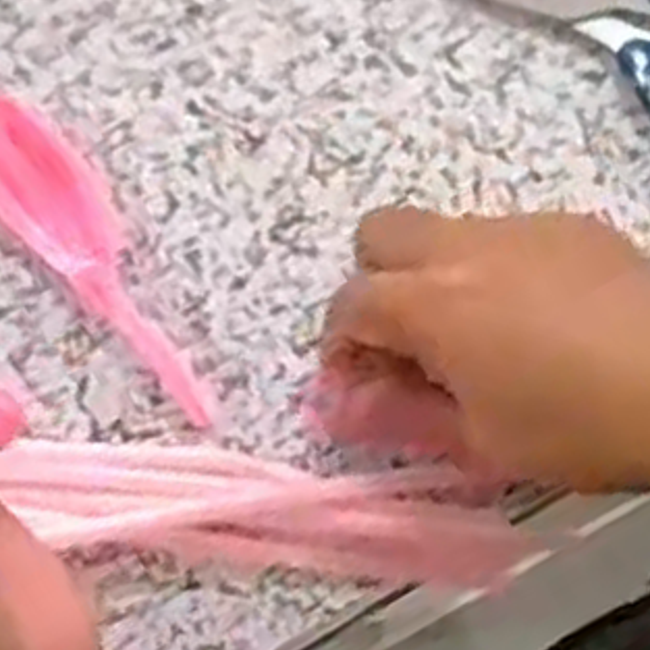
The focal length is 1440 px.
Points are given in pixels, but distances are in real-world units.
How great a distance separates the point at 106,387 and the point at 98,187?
0.066m

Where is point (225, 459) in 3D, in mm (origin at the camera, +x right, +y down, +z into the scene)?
(-31, 43, 456)

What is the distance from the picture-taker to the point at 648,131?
471 mm

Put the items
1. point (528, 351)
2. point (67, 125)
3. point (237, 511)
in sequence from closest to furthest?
point (528, 351) → point (237, 511) → point (67, 125)

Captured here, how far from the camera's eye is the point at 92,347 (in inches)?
18.82

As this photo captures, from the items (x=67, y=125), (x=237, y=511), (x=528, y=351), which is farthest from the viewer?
(x=67, y=125)

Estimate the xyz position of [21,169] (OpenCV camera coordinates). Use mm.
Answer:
(-97, -49, 484)

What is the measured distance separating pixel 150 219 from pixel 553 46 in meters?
0.144

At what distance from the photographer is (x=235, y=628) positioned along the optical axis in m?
0.444

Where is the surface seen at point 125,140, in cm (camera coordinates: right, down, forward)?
(-6.5, -6.0, 49.4)

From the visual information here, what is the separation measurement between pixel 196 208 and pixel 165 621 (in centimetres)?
13.5

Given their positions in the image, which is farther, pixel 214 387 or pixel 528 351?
pixel 214 387

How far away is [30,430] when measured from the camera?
46.9 cm

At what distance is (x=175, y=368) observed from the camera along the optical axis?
468 mm

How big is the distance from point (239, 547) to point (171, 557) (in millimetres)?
22

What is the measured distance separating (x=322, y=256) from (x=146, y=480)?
92mm

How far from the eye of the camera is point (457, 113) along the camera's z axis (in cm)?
48.3

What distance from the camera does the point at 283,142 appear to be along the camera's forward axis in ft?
1.601

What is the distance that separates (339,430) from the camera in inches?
18.03

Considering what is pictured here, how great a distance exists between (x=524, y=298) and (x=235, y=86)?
0.153m

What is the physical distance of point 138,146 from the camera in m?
0.493

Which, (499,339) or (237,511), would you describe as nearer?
(499,339)

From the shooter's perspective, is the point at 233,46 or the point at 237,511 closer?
the point at 237,511
